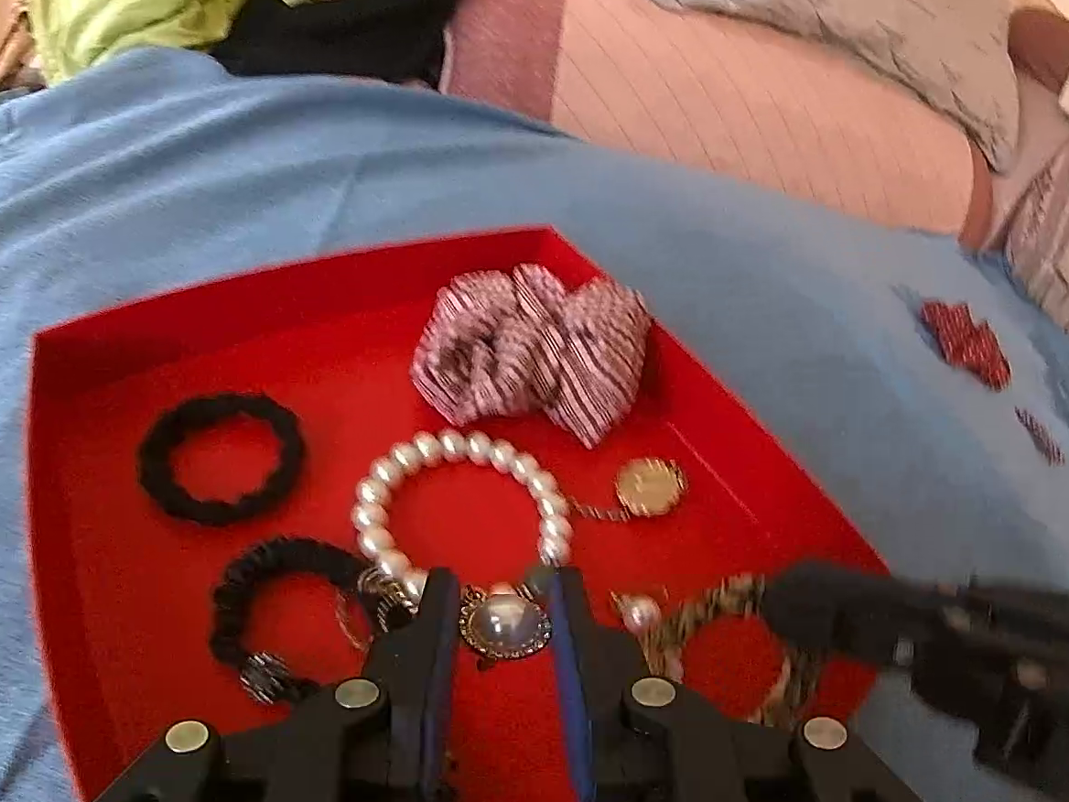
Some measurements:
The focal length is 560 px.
Suppose a gap were cut just big enough for the striped scrunchie to drop through. Could the round pendant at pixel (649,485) be dropped through it? Return JSON.
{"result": "yes"}
Which vertical edge of the frame is the closest one to the red tray at pixel (324,337), right or left? Return JSON.
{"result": "left"}
If you faced the camera, which of your ears, right or left, would be farther from the blue cloth at pixel (156,171)? Return JSON.
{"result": "left"}
